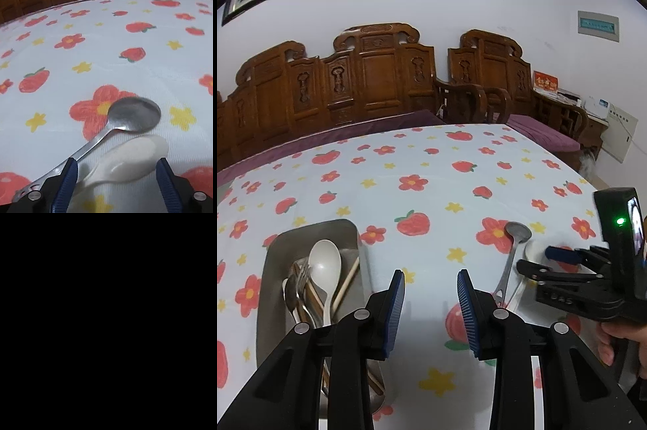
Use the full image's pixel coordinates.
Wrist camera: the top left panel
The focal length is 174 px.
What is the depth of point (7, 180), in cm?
13.4
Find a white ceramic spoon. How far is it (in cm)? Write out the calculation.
Position in the image: (135, 158)
Opposite edges: (112, 148), (127, 182)
Size in pixels = sqrt((127 - 112)^2 + (182 - 148)^2) = 37 px
True size: about 2.9 cm
Distance = focal length * true size / size in pixels = 174 * 2.9 / 37 = 13.6 cm
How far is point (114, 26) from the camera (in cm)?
29.2
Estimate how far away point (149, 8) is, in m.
0.344
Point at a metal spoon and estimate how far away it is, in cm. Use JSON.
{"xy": [135, 113], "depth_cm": 15.5}
